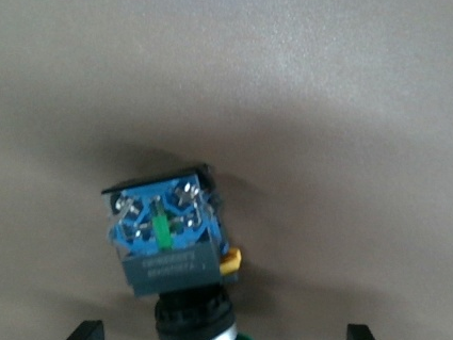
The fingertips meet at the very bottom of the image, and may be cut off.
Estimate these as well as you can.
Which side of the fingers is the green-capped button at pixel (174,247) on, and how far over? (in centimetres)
left by 1.7
